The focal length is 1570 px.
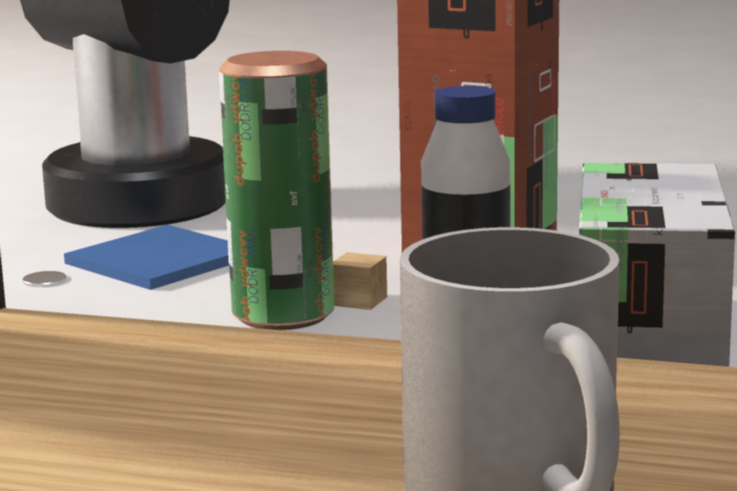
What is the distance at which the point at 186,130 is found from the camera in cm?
101.3

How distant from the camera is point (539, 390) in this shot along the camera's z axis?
1.684 feet

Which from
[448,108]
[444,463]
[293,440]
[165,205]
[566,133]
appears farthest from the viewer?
[566,133]

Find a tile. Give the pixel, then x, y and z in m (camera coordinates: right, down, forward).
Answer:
(153, 256), at (-0.123, 0.006, 0.896)

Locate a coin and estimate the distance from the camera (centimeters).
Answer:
(44, 278), 87.4 centimeters

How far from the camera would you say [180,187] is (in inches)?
38.52

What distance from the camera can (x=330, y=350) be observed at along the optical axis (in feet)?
2.33

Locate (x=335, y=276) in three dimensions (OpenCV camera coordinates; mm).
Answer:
(-17, 16, 818)

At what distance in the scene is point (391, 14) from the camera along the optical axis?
1.84 meters

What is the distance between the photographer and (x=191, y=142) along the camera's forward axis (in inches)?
41.30

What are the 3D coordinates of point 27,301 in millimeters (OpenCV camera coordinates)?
(-183, 30, 844)

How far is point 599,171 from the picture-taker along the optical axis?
78.9 centimetres

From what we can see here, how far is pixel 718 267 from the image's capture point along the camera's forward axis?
688mm

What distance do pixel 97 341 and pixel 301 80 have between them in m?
0.16

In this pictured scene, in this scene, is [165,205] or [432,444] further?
[165,205]

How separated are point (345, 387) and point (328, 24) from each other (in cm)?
115.9

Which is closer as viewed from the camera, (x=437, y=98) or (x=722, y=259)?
(x=722, y=259)

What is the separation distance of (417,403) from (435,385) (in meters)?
0.01

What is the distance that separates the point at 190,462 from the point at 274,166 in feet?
0.67
